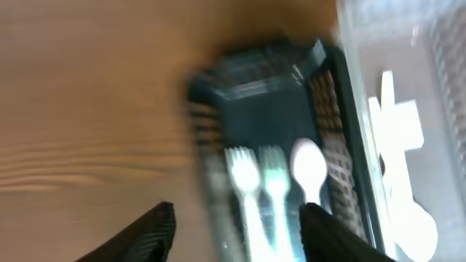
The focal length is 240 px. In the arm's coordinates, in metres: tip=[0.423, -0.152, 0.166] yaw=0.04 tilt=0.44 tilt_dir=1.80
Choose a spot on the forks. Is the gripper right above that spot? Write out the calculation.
Forks: at (244, 175)
Where the gripper would land: (246, 158)
Offset right in the image ≈ -0.002 m
Offset up in the image ≈ -0.019 m
Image right, in the arm's axes = (cos(yaw), sin(yaw)) = (cos(0.04), sin(0.04)) = (0.999, 0.040)
Image up, in the arm's axes = (-sin(yaw), cos(yaw)) = (-0.040, 0.999)
Move = offset right × image right + offset up × image up = -0.002 × (0.999, 0.040) + (-0.019) × (-0.040, 0.999) = (-0.001, -0.019) m
Goal = tip + move = (0.423, -0.152) + (-0.001, -0.019) = (0.422, -0.171) m
Distance to move = √((-0.001)² + (-0.019)²) = 0.019 m
Lined up (within 0.02 m)? 0.019 < 0.02, so yes
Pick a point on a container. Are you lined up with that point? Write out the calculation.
Container: at (218, 73)
Where the gripper would land: (246, 158)
Offset right in the image ≈ -0.033 m
Offset up in the image ≈ 0.095 m
Image right, in the arm's axes = (cos(yaw), sin(yaw)) = (cos(0.04), sin(0.04)) = (0.999, 0.040)
Image up, in the arm's axes = (-sin(yaw), cos(yaw)) = (-0.040, 0.999)
Move = offset right × image right + offset up × image up = -0.033 × (0.999, 0.040) + 0.095 × (-0.040, 0.999) = (-0.037, 0.094) m
Goal = tip + move = (0.423, -0.152) + (-0.037, 0.094) = (0.386, -0.058) m
Distance to move = √((-0.037)² + 0.094²) = 0.101 m
Lined up (within 0.02 m)? 0.101 ≥ 0.02, so no
